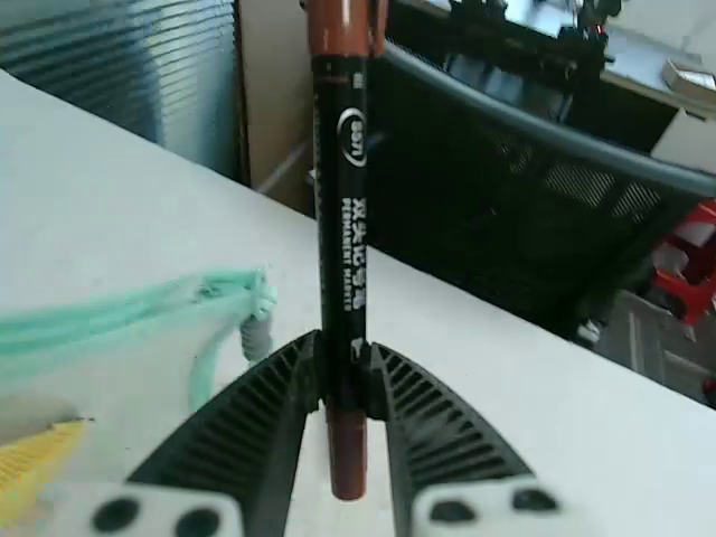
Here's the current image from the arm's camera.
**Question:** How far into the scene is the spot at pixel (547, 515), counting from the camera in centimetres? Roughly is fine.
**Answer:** Roughly 7 centimeters

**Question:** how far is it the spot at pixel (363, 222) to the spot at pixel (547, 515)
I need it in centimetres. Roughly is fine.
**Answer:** Roughly 7 centimeters

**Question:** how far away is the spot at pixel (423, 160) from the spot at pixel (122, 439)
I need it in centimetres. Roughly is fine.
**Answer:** Roughly 43 centimeters

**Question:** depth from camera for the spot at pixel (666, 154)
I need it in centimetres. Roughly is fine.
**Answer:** Roughly 169 centimeters

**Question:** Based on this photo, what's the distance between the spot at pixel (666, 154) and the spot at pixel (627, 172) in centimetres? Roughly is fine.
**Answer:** Roughly 145 centimeters

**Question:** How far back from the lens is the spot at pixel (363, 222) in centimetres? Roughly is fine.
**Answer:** Roughly 12 centimeters

